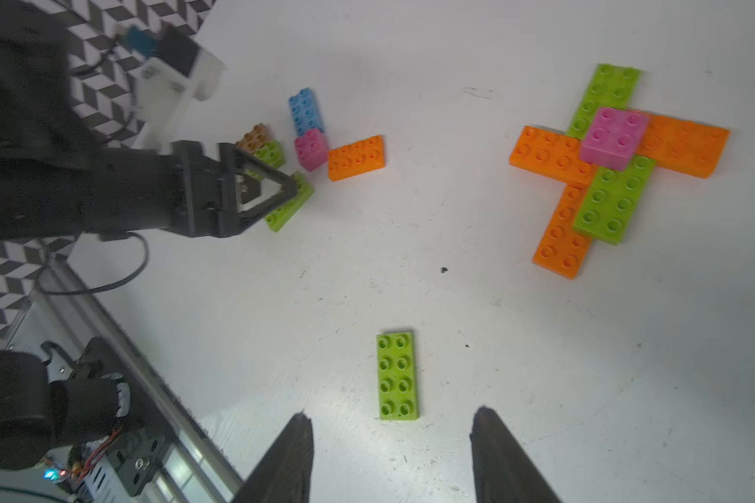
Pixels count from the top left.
From the camera's view, the lone lime brick at (397, 376) is not on which side of the half-built pinwheel: right or left? -> Right
From the viewpoint of someone looking out from the camera, is the half-built pinwheel on their left or right? -> Right
If the screen darkens row by row starting at the top, which of the half-built pinwheel or the lone lime brick at (397, 376) goes dark first? -> The half-built pinwheel
